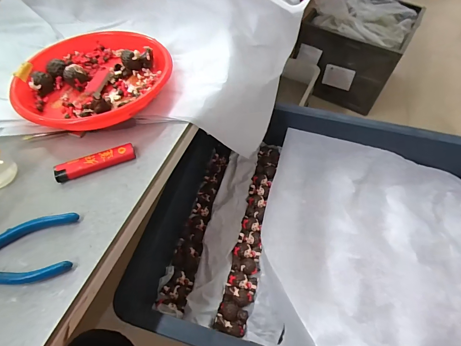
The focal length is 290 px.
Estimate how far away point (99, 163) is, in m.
0.284
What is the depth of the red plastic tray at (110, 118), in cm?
35.2
